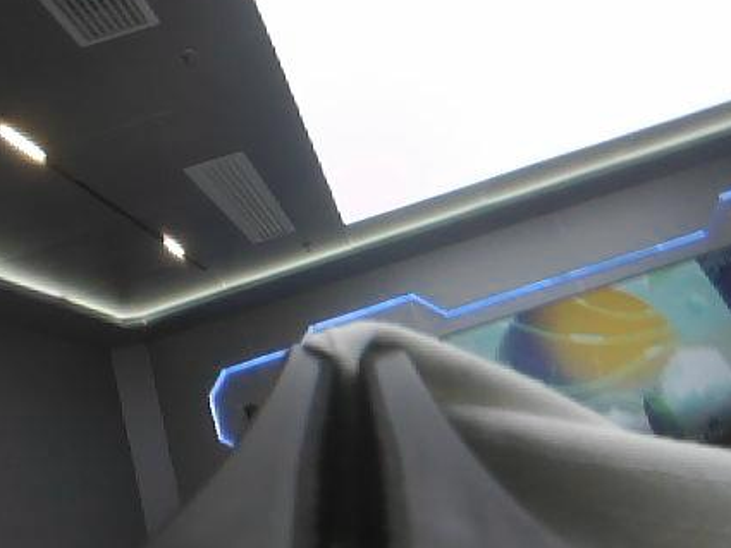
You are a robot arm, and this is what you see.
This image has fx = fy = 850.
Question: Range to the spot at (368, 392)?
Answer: approximately 0.3 ft

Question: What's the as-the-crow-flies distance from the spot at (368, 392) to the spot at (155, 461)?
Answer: approximately 6.5 ft

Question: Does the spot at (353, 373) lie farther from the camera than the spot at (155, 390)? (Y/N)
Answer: N

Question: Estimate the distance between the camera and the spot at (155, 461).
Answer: approximately 6.5 ft

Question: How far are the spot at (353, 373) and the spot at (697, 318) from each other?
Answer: approximately 6.2 ft

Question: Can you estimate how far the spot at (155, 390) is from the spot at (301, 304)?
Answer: approximately 1.3 ft

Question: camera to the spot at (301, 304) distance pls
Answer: approximately 6.6 ft

